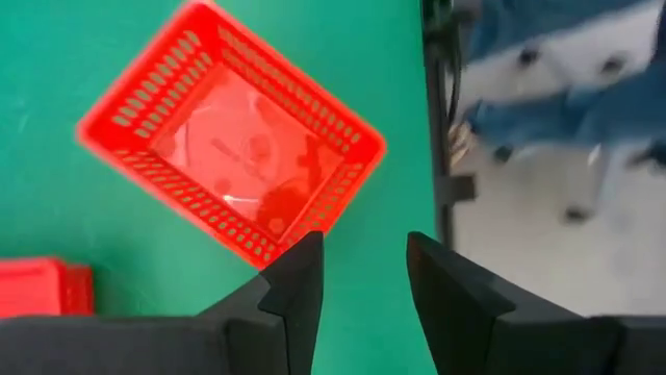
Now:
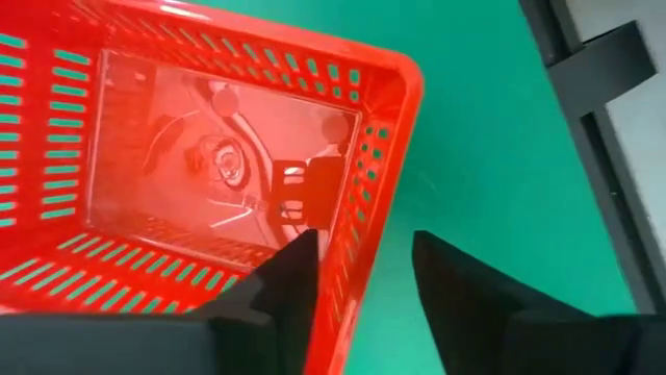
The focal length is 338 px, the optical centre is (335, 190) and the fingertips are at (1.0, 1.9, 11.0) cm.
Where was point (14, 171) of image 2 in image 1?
[152, 100]
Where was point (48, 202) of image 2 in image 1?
[143, 124]
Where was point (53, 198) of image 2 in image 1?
[146, 123]
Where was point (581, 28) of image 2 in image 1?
[453, 167]
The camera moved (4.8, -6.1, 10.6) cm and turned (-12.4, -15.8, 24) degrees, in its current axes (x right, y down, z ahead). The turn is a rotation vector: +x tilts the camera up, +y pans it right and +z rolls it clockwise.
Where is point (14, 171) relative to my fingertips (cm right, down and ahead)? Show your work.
Match in image 1: (152, 100)
Lens distortion: small
With the camera's turn undone = (152, 100) rotated by (12.4, 15.8, -24) degrees = (217, 95)
Parallax in x = 217 - 14 = 203 px
Pixels from centre = 217 - 335 = -118 px
Depth = (focal length · move right - pixels from centre · move ahead) / parallax = (338 · 4.8 - (-118) · 10.6) / 203 = (1622.4 - (-1250.8)) / 203 = 2873.2 / 203 = 14.2 cm
Right of the camera ≈ -13.7 cm
Down from the camera ≈ -0.8 cm
Offset = (right, down, depth) - fingertips = (-13.7, -0.8, 14.2) - (1.0, 1.9, 11.0) = (-14.7, -2.7, 3.2) cm
Would the fingertips close on that exact spot? no
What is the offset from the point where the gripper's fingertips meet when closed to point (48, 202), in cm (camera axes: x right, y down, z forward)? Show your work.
Match in image 1: (143, 124)
Lens distortion: small
With the camera's turn undone = (143, 124) rotated by (12.4, 15.8, -24) degrees = (222, 119)
Parallax in x = 222 - 48 = 174 px
Pixels from centre = 222 - 335 = -113 px
Depth = (focal length · move right - pixels from centre · move ahead) / parallax = (338 · 4.8 - (-113) · 10.6) / 174 = (1622.4 - (-1197.8)) / 174 = 2820.2 / 174 = 16.2 cm
Right of the camera ≈ -14.0 cm
Down from the camera ≈ 0.6 cm
Offset = (right, down, depth) - fingertips = (-14.0, 0.6, 16.2) - (1.0, 1.9, 11.0) = (-15.0, -1.3, 5.2) cm
Would the fingertips close on that exact spot? no
